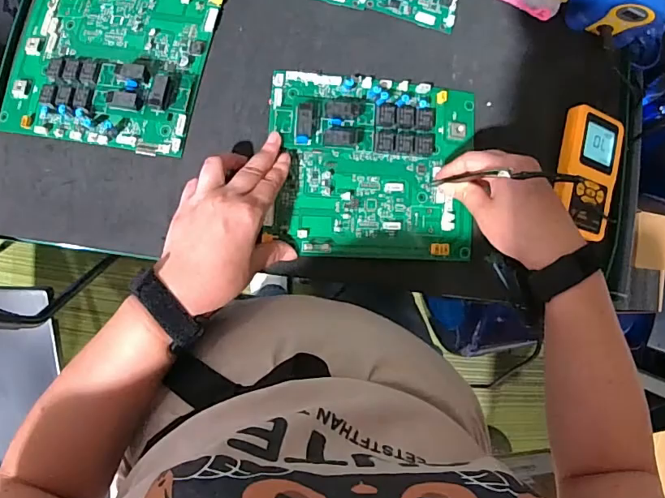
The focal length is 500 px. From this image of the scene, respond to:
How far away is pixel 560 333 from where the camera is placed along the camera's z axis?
350 millimetres

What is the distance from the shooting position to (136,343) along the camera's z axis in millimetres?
331

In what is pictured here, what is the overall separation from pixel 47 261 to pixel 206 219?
3.610 feet

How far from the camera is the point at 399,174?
47.2cm

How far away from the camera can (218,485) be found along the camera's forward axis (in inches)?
7.77

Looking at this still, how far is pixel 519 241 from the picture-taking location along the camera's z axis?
355mm

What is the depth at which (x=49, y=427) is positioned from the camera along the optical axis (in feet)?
0.958

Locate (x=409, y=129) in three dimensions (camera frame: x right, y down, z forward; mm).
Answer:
(71, -114, 461)

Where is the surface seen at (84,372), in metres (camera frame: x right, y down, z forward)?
(-0.180, 0.085, 0.318)

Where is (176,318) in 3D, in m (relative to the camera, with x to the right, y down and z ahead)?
(-0.113, 0.049, 0.344)

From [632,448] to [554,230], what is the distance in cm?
19.0

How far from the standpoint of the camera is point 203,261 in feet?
1.177

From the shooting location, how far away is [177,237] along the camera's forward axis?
0.370 meters

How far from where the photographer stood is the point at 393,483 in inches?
8.38
